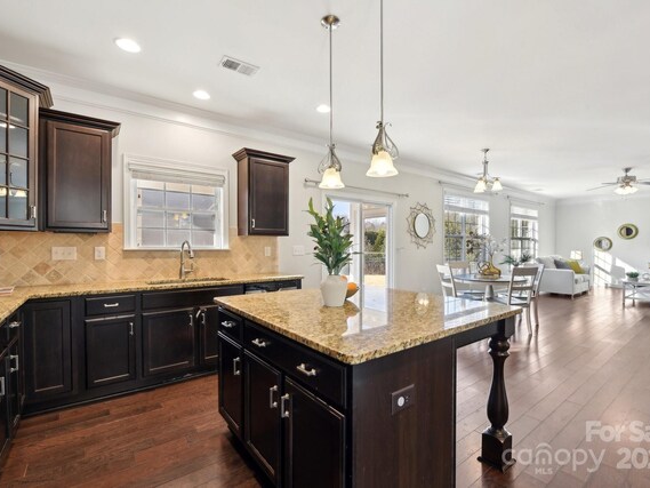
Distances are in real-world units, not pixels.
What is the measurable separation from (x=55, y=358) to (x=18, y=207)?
1126 millimetres

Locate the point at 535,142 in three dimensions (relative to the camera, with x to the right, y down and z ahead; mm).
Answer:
(2960, -1428, 4722)

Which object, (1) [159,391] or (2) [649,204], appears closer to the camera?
(1) [159,391]

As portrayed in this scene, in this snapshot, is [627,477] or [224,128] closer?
[627,477]

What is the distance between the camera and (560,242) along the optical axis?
403 inches

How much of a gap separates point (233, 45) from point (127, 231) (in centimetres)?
203

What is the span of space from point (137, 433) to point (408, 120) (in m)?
3.86

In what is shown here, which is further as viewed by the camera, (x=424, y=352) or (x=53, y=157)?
(x=53, y=157)

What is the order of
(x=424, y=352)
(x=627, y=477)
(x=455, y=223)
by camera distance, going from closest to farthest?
(x=424, y=352), (x=627, y=477), (x=455, y=223)

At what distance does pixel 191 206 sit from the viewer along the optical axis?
3.86 m

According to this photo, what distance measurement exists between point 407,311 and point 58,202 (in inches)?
113

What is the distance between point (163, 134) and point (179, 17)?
63.6 inches

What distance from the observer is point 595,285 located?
9579mm

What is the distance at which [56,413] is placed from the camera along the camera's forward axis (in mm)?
2650

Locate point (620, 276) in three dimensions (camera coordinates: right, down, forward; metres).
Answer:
(8.14, 0.88, 9.14)

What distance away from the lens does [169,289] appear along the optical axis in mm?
3040

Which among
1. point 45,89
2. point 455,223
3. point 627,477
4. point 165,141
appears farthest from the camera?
point 455,223

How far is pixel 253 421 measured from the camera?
1.82m

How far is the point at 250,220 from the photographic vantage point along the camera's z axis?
3.85 m

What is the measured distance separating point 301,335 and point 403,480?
2.24 feet

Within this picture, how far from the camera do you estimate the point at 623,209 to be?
9.13 m

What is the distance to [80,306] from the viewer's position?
270 cm

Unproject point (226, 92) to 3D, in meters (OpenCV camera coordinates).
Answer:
(-0.93, -1.45, 3.34)
